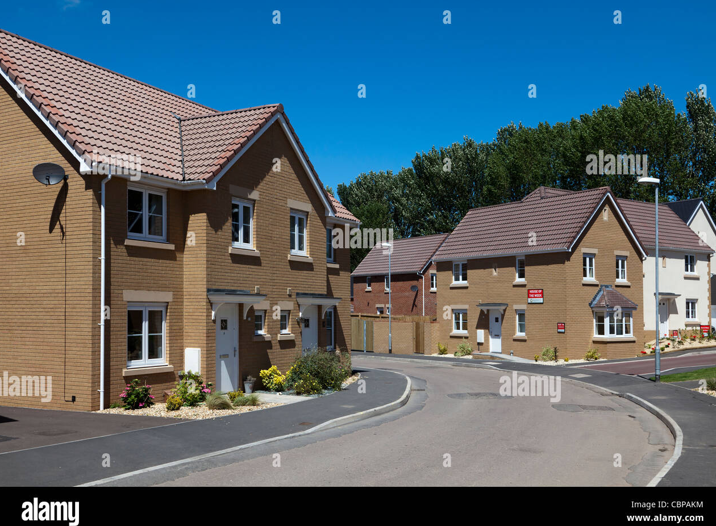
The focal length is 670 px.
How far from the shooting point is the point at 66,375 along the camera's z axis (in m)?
16.9

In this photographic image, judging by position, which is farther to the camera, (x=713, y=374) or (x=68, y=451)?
(x=713, y=374)

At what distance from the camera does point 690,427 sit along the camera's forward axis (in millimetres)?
14848

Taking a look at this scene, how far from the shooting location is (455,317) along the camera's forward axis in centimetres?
4204

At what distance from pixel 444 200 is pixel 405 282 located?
19214mm

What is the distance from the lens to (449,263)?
42555mm

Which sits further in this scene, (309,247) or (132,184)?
(309,247)

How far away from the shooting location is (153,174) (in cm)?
1797

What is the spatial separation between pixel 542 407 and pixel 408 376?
8.76m

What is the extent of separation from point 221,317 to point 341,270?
8306mm

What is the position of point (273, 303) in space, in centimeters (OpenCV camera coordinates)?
(-279, 132, 2205)

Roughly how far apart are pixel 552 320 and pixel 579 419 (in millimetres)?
19728

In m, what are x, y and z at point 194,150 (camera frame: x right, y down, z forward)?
(-5.06, -3.48, 20.72)

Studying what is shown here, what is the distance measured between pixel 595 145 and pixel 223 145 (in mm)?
44672

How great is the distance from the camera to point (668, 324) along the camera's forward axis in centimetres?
4347

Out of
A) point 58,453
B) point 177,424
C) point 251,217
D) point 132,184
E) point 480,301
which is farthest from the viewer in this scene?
point 480,301

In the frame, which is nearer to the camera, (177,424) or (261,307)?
(177,424)

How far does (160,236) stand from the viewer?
1882 centimetres

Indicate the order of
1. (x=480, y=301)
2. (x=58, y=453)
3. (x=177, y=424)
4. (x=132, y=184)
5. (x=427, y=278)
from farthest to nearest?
(x=427, y=278), (x=480, y=301), (x=132, y=184), (x=177, y=424), (x=58, y=453)

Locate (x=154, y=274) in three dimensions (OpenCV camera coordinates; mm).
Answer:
(-5582, 304, 18381)

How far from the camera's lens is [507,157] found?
65009 mm

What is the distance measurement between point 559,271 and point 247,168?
20608 mm

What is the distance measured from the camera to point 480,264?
132 ft
